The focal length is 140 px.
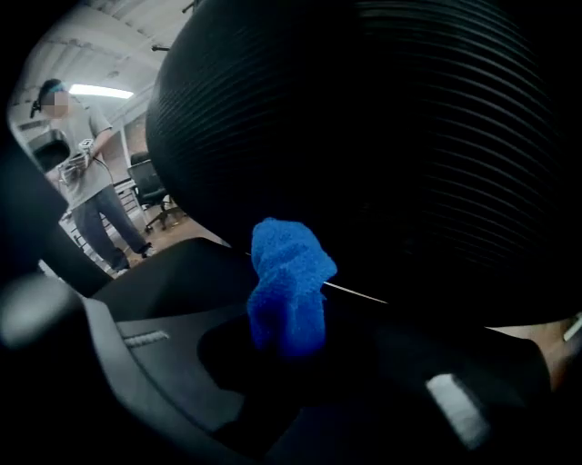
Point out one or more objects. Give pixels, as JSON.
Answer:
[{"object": "blue cloth", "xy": [286, 273]}]

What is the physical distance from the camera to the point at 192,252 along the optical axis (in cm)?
16.7

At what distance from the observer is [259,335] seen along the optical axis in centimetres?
6.6

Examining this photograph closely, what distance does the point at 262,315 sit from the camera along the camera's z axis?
6.7cm

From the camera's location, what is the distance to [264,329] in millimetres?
67

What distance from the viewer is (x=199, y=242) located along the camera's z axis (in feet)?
0.610
